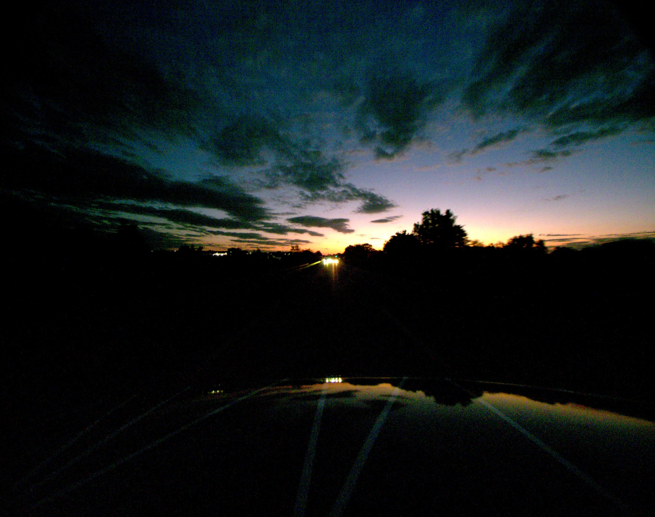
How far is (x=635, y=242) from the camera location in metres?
25.6

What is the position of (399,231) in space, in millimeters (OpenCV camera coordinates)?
(20989, -8660, 68345)

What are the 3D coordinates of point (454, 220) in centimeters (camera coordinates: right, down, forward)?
(2192, -710, 4015)

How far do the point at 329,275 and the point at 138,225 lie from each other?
46.0m

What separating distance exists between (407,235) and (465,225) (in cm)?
1984

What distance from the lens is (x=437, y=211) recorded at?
144 ft

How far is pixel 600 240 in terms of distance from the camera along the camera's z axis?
36.1 m

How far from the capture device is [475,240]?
33639mm

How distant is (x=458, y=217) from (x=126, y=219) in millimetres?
63858

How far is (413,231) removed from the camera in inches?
2045

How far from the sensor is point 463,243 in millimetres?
38684

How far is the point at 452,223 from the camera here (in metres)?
40.5

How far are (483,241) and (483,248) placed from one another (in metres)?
0.96

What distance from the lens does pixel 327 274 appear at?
2443 cm

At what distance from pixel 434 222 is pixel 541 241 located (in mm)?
58797

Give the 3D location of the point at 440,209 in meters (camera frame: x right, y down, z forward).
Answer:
(21.61, -9.92, 44.67)

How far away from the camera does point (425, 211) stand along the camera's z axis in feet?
148
